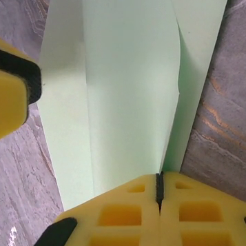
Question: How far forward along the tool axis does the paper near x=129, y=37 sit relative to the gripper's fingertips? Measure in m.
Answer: 0.028 meters.

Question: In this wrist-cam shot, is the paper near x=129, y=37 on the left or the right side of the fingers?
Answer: Left.

